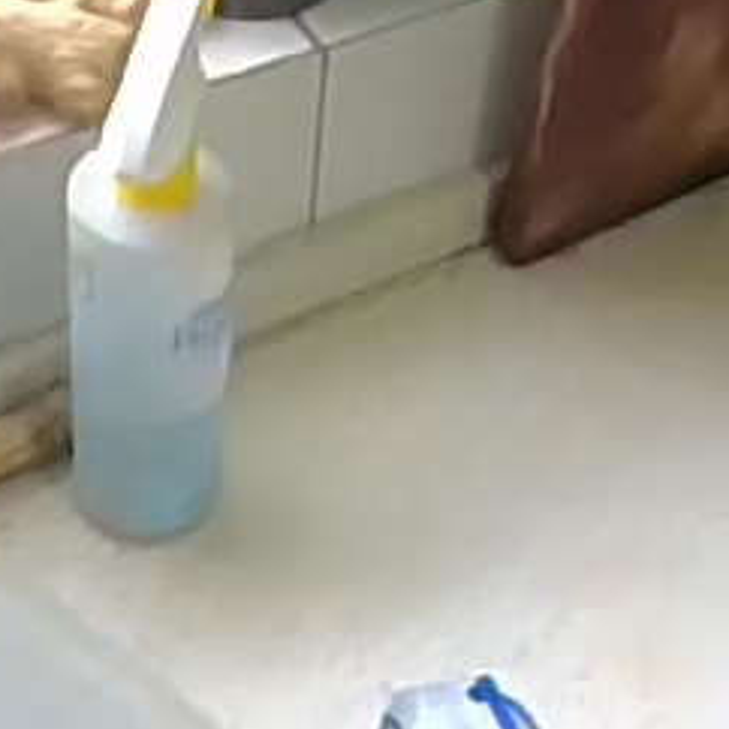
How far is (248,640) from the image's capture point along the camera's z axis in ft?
2.622

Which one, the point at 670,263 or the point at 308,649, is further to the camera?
the point at 670,263

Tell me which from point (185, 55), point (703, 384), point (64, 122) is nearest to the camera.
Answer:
point (185, 55)

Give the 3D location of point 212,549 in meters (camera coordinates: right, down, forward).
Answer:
(-0.067, 0.081, 0.829)

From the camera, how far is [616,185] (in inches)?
37.75

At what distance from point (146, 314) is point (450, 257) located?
0.277m

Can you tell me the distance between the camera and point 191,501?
2.715 ft

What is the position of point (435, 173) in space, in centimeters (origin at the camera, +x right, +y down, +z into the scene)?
(3.7, -9.9, 96.7)

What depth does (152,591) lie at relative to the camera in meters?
0.810

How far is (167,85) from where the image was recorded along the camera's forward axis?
2.163 feet

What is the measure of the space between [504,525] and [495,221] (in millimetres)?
182

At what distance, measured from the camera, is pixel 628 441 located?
2.949ft

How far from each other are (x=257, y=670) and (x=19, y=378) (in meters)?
0.168

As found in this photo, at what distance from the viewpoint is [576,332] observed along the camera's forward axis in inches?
37.28

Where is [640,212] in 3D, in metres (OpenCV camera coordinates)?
(0.148, -0.081, 0.993)

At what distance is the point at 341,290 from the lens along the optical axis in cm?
92.2

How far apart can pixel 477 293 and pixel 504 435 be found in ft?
0.316

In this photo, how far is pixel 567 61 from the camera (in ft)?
2.875

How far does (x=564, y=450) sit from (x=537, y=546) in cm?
6.5

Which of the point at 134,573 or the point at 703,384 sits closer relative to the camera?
the point at 134,573

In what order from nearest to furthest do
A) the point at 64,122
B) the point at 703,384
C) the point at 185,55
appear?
1. the point at 185,55
2. the point at 64,122
3. the point at 703,384

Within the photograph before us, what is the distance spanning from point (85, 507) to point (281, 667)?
115 mm
